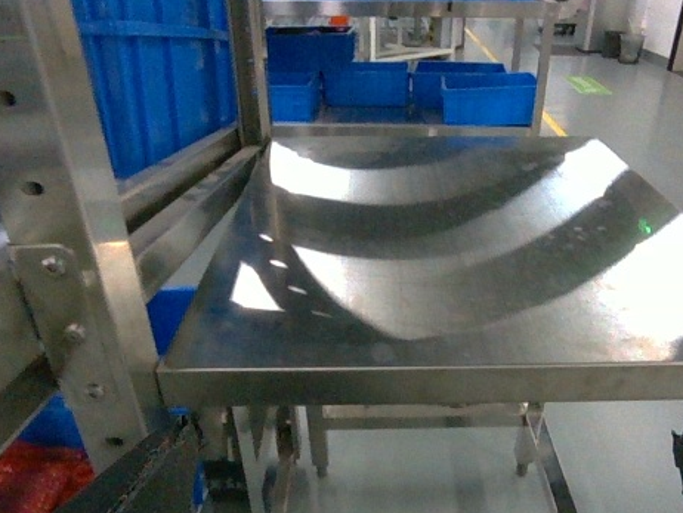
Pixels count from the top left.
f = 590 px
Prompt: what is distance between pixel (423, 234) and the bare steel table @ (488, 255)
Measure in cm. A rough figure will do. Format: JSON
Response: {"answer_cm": 8}

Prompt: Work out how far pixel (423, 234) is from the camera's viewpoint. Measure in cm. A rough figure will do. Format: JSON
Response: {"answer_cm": 66}

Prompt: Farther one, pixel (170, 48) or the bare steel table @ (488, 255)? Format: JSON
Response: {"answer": "pixel (170, 48)"}

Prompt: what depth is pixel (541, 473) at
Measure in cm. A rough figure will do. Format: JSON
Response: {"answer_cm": 111}

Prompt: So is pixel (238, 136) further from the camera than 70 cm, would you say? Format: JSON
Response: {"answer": true}

